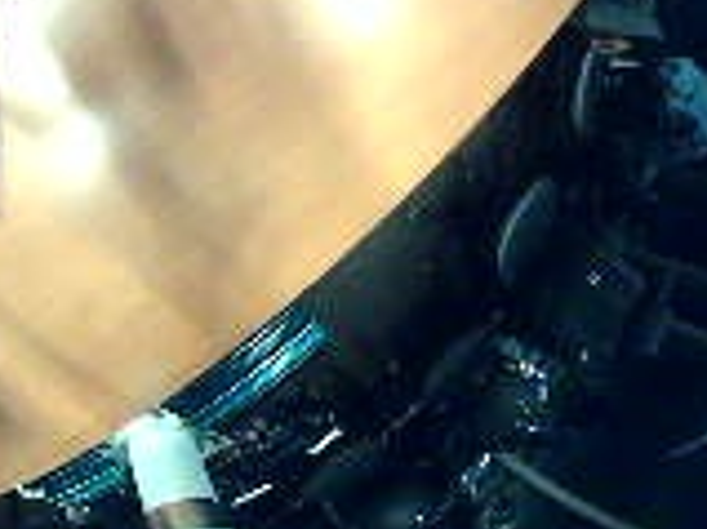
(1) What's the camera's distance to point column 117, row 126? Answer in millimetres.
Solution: 206 millimetres
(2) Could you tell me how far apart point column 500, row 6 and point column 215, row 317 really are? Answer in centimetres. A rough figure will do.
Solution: 58 centimetres
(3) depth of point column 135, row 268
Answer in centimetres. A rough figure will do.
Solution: 28 centimetres
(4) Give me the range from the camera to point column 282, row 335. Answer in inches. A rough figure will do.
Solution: 19 inches
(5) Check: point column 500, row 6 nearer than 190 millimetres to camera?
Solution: no
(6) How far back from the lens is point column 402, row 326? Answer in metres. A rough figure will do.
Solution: 2.12 metres
